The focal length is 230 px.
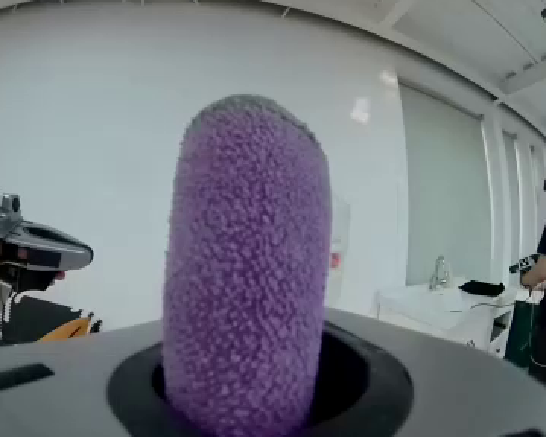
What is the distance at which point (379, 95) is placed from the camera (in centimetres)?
144.8

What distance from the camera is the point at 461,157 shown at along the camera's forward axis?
1.88m

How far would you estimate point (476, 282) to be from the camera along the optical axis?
147.2 cm

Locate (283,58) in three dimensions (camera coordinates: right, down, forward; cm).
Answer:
(7.1, -103.0, 127.1)

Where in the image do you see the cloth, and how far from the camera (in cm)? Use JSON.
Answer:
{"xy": [245, 268], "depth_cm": 5.6}

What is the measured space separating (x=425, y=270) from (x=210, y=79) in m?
2.08

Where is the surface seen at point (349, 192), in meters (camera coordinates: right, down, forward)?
(0.467, -0.152, 1.363)

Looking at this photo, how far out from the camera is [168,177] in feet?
3.69

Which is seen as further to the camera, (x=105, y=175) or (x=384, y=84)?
(x=384, y=84)

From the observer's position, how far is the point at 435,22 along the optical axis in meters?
1.24

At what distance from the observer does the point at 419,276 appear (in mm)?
1647

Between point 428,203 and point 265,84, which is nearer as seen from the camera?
point 265,84

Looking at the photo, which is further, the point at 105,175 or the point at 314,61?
the point at 314,61

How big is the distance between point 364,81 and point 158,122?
1.42m

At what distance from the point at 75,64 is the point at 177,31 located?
68.9cm

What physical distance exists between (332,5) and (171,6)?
44.02 inches

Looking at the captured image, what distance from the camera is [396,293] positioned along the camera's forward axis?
4.521 feet

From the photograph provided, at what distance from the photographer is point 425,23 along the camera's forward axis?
1279 millimetres
